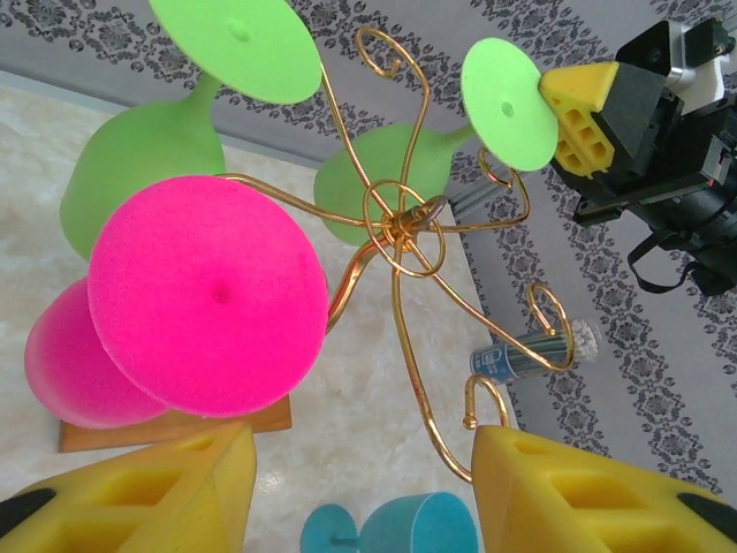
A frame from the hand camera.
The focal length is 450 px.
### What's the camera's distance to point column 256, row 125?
640 mm

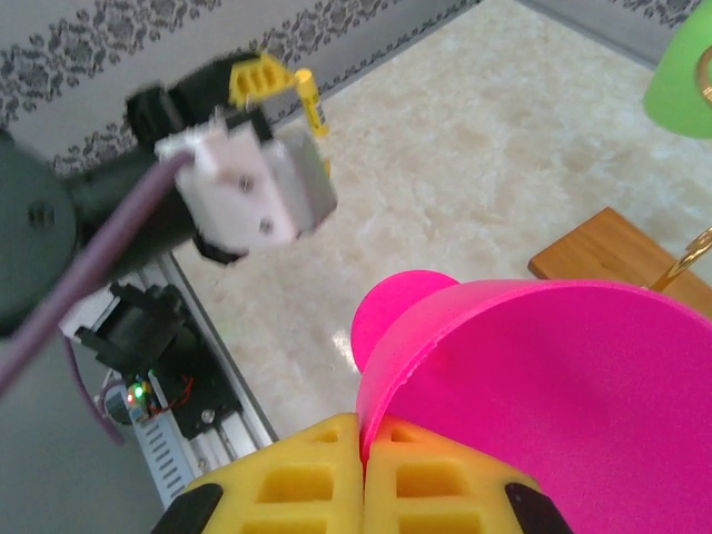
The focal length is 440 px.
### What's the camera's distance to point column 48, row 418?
527 mm

